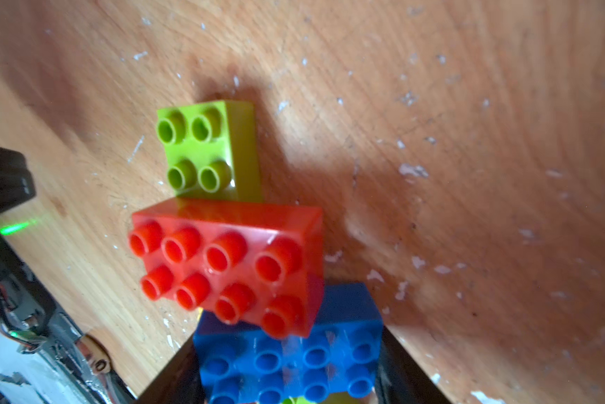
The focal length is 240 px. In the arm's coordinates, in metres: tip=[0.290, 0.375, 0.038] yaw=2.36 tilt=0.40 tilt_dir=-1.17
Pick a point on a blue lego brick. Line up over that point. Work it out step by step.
Blue lego brick: pixel (254, 368)
Spot straight below the gripper: (294, 339)
Error right in the image ≈ -0.008 m
Error up in the image ≈ 0.001 m
Image right, in the arm's axes = (cos(yaw), sin(yaw)) = (cos(2.36), sin(2.36)) = (-0.710, 0.704)
Image up, in the arm's axes = (-sin(yaw), cos(yaw)) = (-0.704, -0.710)
Move = error right × image right + error up × image up = -0.008 × (-0.710, 0.704) + 0.001 × (-0.704, -0.710) = (0.005, -0.006) m
New position = tip + move = (0.290, 0.375) + (0.005, -0.006) = (0.295, 0.369) m
Length of the move = √(0.005² + (-0.006)²) = 0.008 m
Lined up to begin with (within 0.02 m)? 0.008 < 0.02, so yes
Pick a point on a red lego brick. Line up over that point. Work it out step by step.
Red lego brick: pixel (233, 258)
Spot straight below the gripper: (294, 339)
Error right in the image ≈ -0.011 m
Error up in the image ≈ 0.042 m
Image right, in the arm's axes = (cos(yaw), sin(yaw)) = (cos(2.36), sin(2.36)) = (-0.710, 0.704)
Image up, in the arm's axes = (-sin(yaw), cos(yaw)) = (-0.704, -0.710)
Move = error right × image right + error up × image up = -0.011 × (-0.710, 0.704) + 0.042 × (-0.704, -0.710) = (-0.022, -0.038) m
New position = tip + move = (0.290, 0.375) + (-0.022, -0.038) = (0.268, 0.337) m
Length of the move = √((-0.022)² + (-0.038)²) = 0.044 m
Lined up to begin with (within 0.02 m)? 0.044 ≥ 0.02, so no
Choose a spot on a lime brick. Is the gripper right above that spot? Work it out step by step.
Lime brick: pixel (205, 133)
Spot straight below the gripper: (294, 339)
Error right in the image ≈ -0.034 m
Error up in the image ≈ 0.074 m
Image right, in the arm's axes = (cos(yaw), sin(yaw)) = (cos(2.36), sin(2.36)) = (-0.710, 0.704)
Image up, in the arm's axes = (-sin(yaw), cos(yaw)) = (-0.704, -0.710)
Move = error right × image right + error up × image up = -0.034 × (-0.710, 0.704) + 0.074 × (-0.704, -0.710) = (-0.028, -0.076) m
New position = tip + move = (0.290, 0.375) + (-0.028, -0.076) = (0.262, 0.299) m
Length of the move = √((-0.028)² + (-0.076)²) = 0.081 m
Lined up (within 0.02 m)? 0.081 ≥ 0.02, so no
